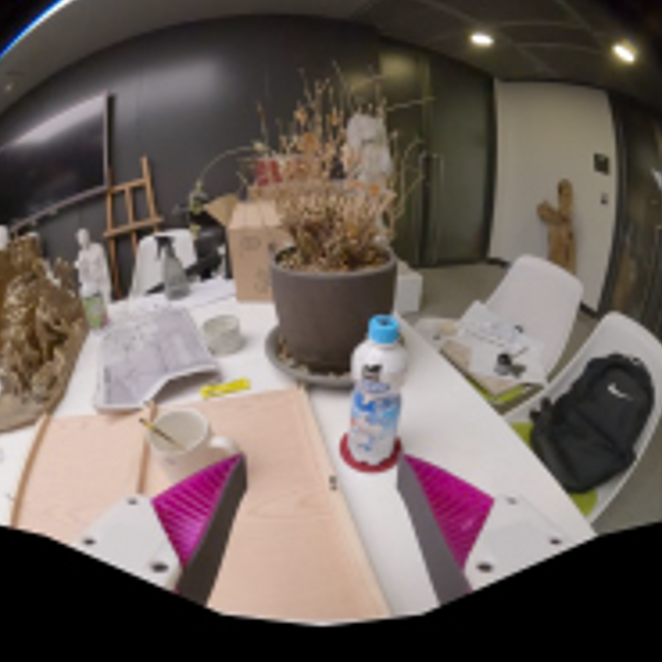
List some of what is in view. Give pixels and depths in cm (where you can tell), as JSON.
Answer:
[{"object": "smaller dried plant", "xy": [41, 331]}, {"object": "black backpack", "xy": [588, 416]}, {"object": "pale wooden table", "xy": [280, 517], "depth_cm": 32.5}, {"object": "clear water bottle", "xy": [377, 395]}]

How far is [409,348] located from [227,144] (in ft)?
7.34

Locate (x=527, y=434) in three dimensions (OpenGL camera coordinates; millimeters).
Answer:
(598, -307, -768)

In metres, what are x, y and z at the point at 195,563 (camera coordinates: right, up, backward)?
(-0.040, -0.069, -0.066)

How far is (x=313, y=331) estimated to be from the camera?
19.81 inches

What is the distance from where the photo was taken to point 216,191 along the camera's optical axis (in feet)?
7.08

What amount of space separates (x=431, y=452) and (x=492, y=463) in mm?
97

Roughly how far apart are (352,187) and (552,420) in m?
0.83

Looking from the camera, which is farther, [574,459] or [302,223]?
[574,459]

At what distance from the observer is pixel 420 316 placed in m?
2.43

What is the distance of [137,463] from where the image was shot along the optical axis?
14.07 inches

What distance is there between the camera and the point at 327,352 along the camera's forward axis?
1.718ft

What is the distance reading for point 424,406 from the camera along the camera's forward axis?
0.50 metres

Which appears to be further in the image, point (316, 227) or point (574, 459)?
point (574, 459)

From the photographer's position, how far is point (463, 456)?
1.315 ft

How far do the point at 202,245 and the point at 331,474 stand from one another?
182.9 cm

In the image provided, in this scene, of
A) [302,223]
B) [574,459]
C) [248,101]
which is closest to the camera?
[302,223]

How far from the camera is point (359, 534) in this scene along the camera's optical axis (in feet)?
1.00
